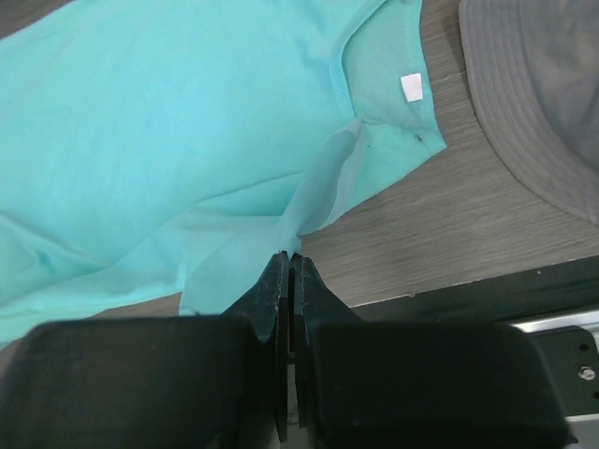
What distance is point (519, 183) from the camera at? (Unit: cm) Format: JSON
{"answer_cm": 31.1}
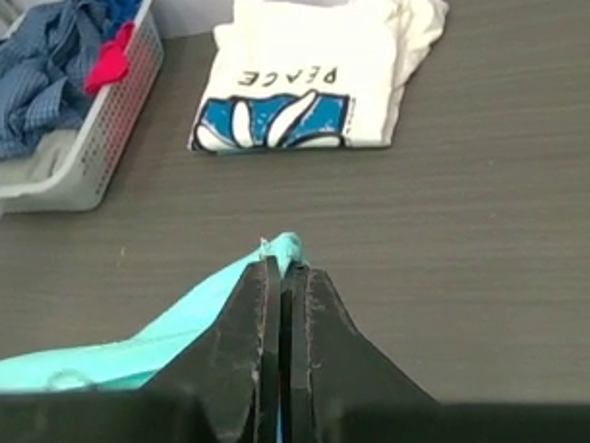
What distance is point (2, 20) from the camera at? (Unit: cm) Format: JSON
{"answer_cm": 113.0}
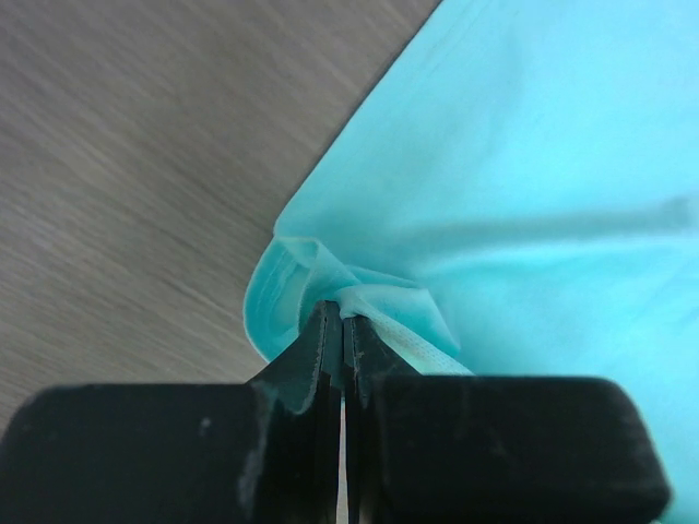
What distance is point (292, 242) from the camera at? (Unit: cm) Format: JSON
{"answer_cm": 19.2}
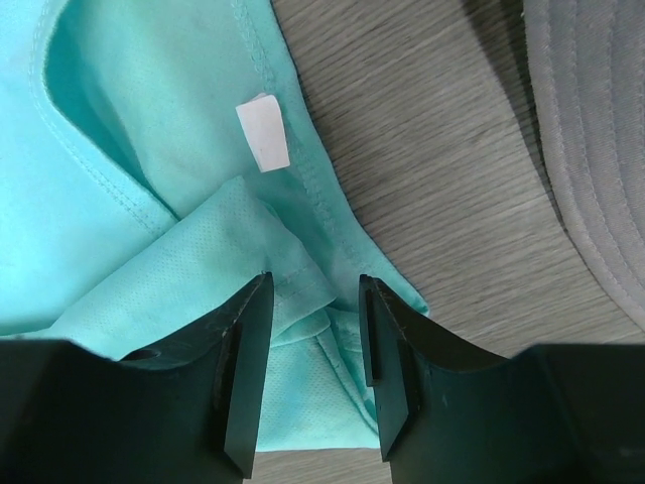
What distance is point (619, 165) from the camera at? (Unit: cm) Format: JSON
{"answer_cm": 11.5}
